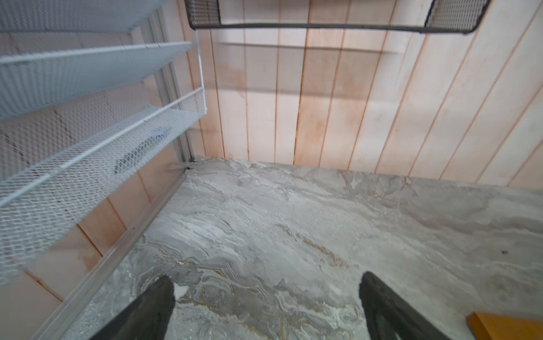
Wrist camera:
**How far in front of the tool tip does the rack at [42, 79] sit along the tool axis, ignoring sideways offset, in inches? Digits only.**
4.0

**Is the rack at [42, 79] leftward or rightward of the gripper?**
left

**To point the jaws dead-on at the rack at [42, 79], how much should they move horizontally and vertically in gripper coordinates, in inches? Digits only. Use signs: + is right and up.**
-6.9, 3.3

